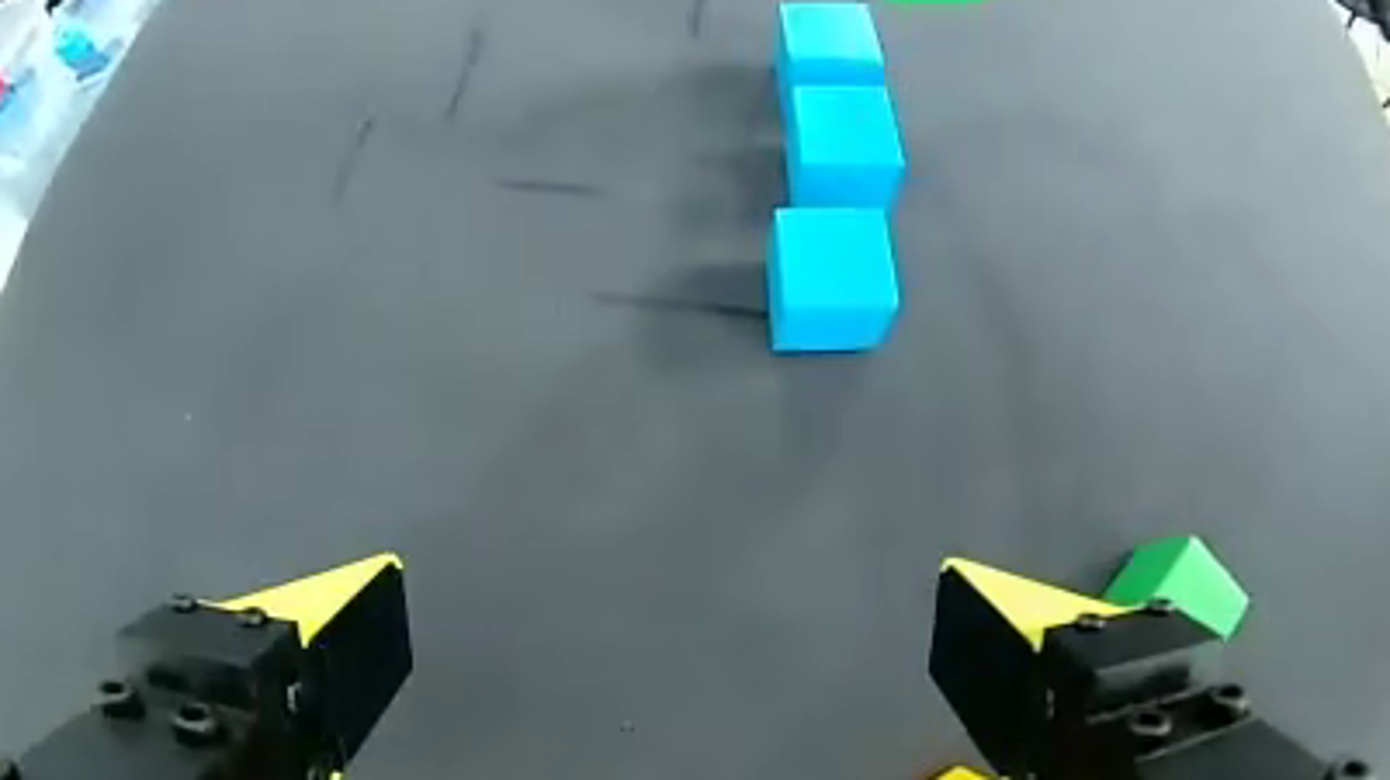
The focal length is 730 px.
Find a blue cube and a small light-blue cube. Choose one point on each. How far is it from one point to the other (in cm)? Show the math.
Blue cube: pixel (847, 150), depth ≈ 20.0 cm
Small light-blue cube: pixel (830, 268), depth ≈ 18.4 cm
Difference in the image plane ≈ 3.6 cm
Depth difference = 20.0 - 18.4 = 1.6 cm
Distance = √(difference in the image plane² + depth difference²) = √(3.6² + 1.6²) = 3.9 cm
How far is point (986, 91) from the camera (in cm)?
24.6
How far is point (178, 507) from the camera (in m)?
0.190
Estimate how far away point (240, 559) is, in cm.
18.3
